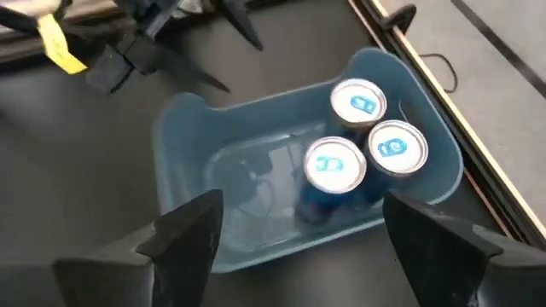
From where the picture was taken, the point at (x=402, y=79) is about 30.1 centimeters away.
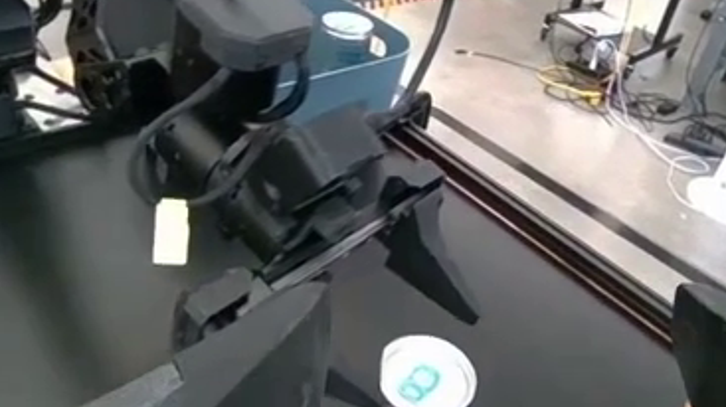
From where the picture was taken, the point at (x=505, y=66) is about 299.3 centimeters away.
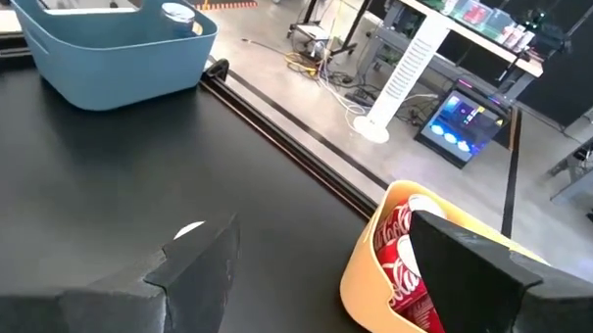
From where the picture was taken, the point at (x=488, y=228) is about 42.6 centimeters away.
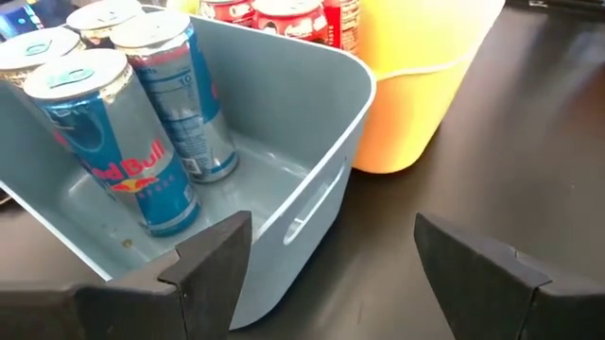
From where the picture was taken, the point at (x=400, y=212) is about 25.7 centimeters away.
